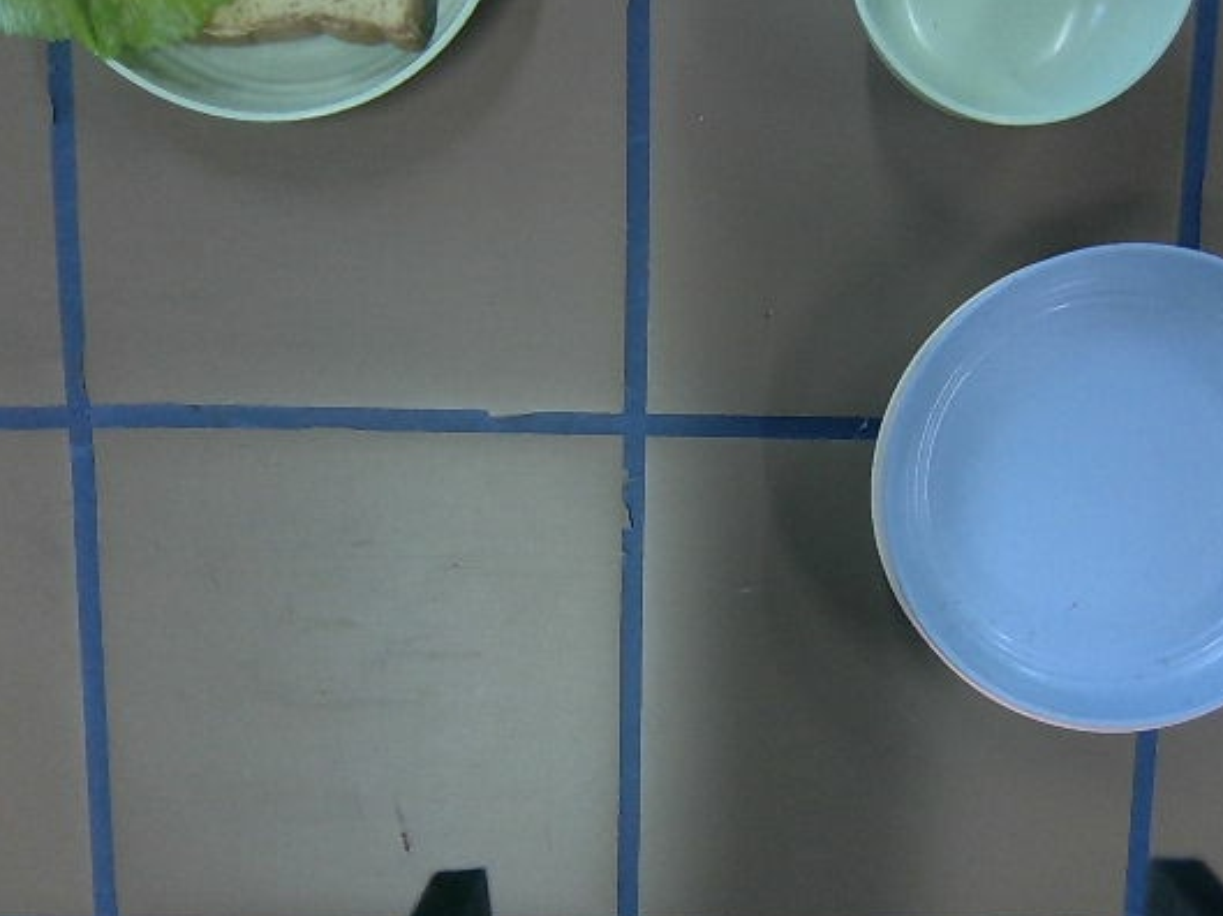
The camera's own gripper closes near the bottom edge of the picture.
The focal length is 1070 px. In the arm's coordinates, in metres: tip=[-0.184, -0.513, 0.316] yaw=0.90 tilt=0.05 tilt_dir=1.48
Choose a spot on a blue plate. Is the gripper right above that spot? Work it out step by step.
Blue plate: at (1120, 493)
Spot straight below the gripper: (733, 568)
Offset right in the image ~ 0.174 m
Offset up in the image ~ 0.030 m
Image right, in the arm's axes = (cos(yaw), sin(yaw)) = (cos(0.90), sin(0.90)) = (0.622, 0.783)
Image up, in the arm's axes = (-sin(yaw), cos(yaw)) = (-0.783, 0.622)
Move = offset right * image right + offset up * image up = 0.174 * (0.622, 0.783) + 0.030 * (-0.783, 0.622) = (0.085, 0.155) m
New position = tip + move = (-0.184, -0.513) + (0.085, 0.155) = (-0.099, -0.358) m
Distance to move = sqrt(0.085**2 + 0.155**2) = 0.177 m
Lined up (within 0.02 m)? 0.177 >= 0.02, so no
